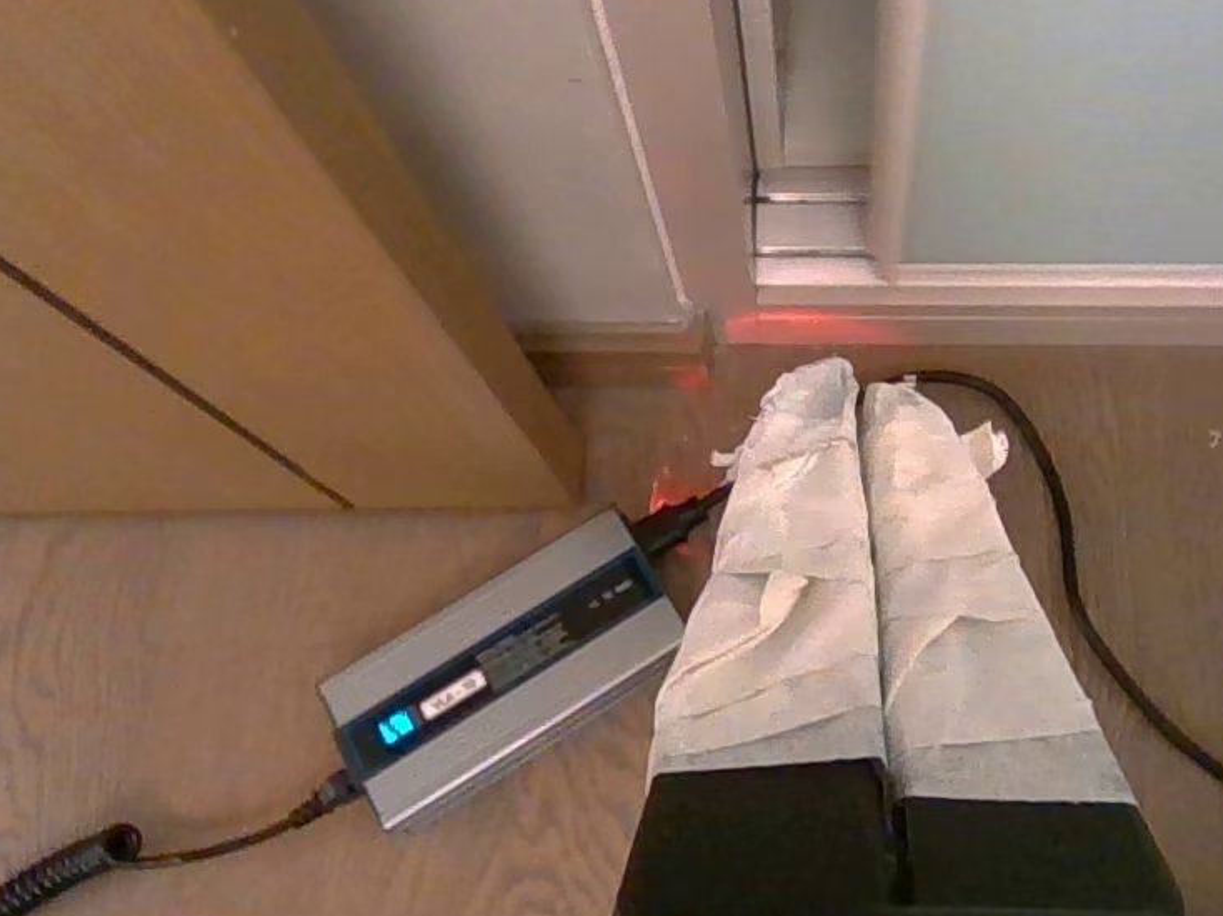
Q: Check whether the width of the small grey power box at (560, 637) is under 0.2 m. Format: JSON
A: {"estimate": true}
